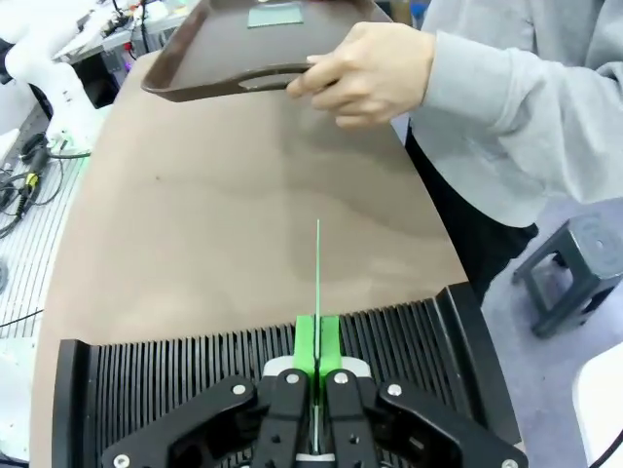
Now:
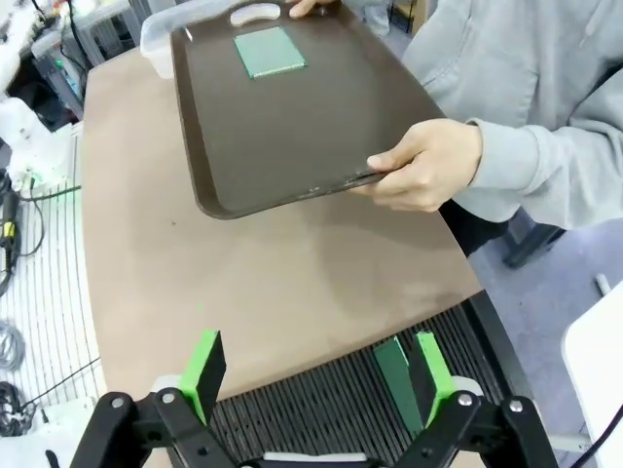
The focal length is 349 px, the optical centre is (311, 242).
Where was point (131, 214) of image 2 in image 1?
[127, 167]
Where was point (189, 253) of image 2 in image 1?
[161, 204]
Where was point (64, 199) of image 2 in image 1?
[86, 163]
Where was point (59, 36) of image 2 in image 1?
[130, 36]
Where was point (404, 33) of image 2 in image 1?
hidden
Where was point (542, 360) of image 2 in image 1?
[557, 442]
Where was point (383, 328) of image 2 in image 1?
[334, 312]
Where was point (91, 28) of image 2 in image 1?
[160, 35]
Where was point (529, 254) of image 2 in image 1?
[559, 323]
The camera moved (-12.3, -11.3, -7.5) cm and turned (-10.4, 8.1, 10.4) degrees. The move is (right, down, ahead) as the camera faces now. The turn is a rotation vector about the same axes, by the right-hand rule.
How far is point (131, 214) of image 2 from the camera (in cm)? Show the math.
Match in image 1: (127, 167)
Lens distortion: too large to triangulate
Depth by eye ≈ 56.3 cm
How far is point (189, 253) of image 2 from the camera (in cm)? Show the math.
Match in image 1: (161, 204)
Lens distortion: too large to triangulate
Depth by eye ≈ 52.9 cm
